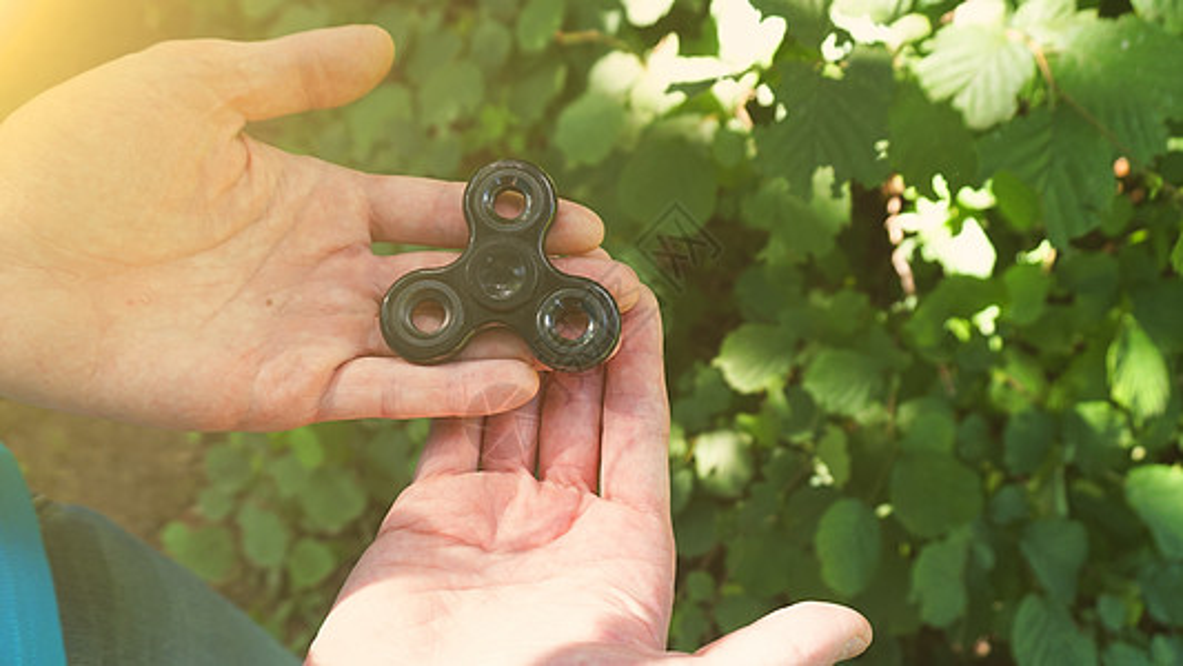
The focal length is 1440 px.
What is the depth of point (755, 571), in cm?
70.8
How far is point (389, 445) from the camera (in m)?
0.840
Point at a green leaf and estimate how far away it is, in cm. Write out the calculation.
Location: (831, 123)
Edge pixels: (773, 176), (891, 67)
Apparent size = √((891 - 773)² + (176 - 67)²) = 161 px
Physical size ≈ 6.5 cm
Distance from the camera = focal length × physical size / apparent size = 1440 × 6.5 / 161 = 58.1 cm
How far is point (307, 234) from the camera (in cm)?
65.8
